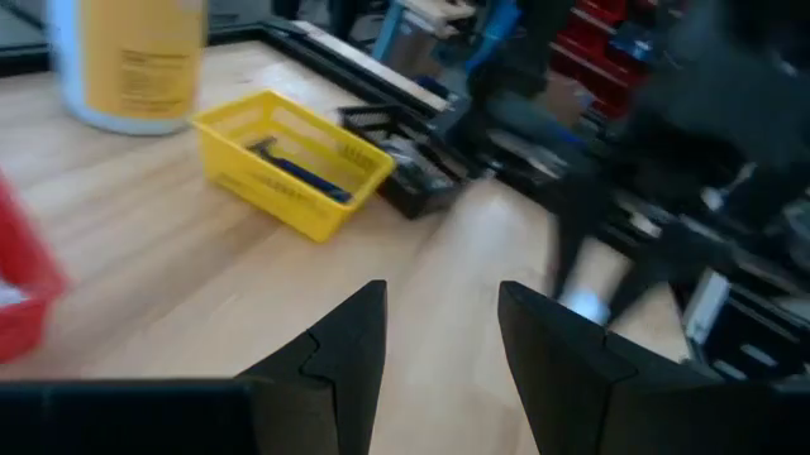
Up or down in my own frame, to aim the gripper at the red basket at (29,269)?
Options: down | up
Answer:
down
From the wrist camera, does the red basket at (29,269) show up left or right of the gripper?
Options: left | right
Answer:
left
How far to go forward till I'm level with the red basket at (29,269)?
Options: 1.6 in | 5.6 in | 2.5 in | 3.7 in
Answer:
3.7 in
